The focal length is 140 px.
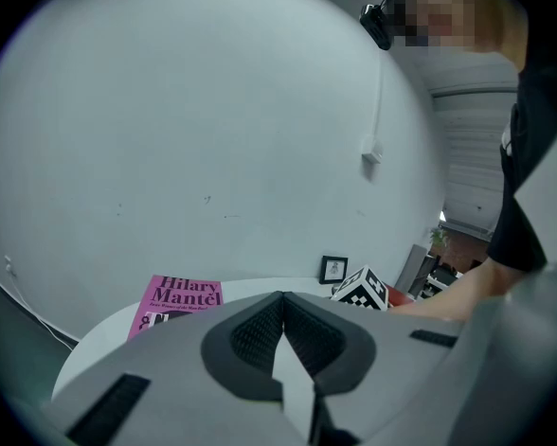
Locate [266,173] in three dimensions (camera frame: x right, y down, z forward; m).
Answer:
(-0.033, -0.140, 0.393)

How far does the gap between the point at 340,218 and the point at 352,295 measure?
39.5cm

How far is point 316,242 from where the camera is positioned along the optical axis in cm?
52.3

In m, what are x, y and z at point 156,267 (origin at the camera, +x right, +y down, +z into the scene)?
(-0.357, 0.131, 0.335)

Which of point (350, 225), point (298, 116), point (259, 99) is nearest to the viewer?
point (259, 99)

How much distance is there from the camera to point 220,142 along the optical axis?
326mm

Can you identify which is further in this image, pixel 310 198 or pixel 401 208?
pixel 401 208

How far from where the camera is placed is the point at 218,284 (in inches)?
12.53

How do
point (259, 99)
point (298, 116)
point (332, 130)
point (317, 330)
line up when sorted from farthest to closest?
point (332, 130), point (298, 116), point (259, 99), point (317, 330)

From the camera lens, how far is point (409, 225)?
0.841m

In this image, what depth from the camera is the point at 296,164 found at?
41.8 cm

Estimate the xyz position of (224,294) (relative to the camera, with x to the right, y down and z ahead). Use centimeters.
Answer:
(-13.8, 18.5, 33.6)

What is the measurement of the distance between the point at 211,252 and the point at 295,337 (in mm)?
367

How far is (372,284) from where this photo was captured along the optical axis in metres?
0.189

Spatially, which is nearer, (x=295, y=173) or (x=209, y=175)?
(x=209, y=175)

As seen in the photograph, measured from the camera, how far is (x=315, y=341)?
65 mm

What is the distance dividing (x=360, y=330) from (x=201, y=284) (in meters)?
0.343

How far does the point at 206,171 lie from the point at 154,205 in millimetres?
162

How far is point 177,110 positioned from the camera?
26.1 centimetres

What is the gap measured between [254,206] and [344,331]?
1.244 ft

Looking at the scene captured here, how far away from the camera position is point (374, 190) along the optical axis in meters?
0.580

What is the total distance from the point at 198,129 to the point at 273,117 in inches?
8.11

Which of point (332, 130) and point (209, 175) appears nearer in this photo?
point (209, 175)
